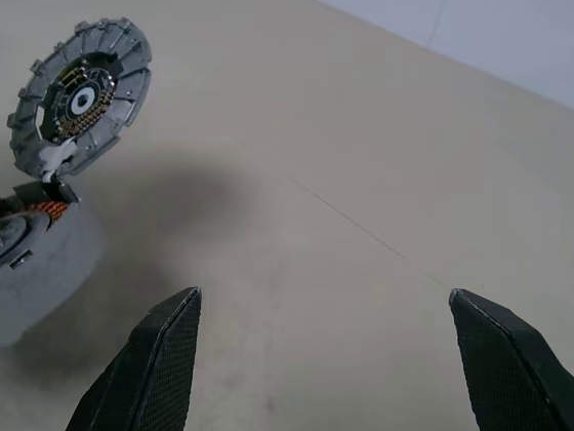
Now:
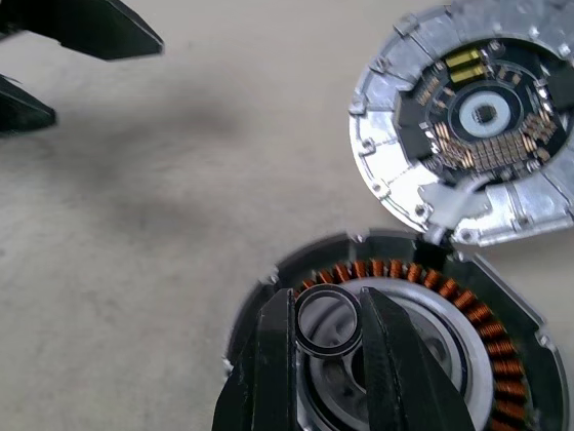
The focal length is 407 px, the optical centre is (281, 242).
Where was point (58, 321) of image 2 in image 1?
out of view
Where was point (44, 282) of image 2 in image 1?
out of view
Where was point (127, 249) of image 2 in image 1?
out of view
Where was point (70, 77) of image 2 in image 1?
out of view
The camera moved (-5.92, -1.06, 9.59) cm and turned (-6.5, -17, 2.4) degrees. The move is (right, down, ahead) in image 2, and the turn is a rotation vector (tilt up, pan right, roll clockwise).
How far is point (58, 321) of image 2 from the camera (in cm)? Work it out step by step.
Same point in image 1: out of view, so can't triangulate
Depth by eye ≈ 15.4 cm
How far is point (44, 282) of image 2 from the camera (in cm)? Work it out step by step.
Same point in image 1: out of view, so can't triangulate
Depth by eye ≈ 16.7 cm
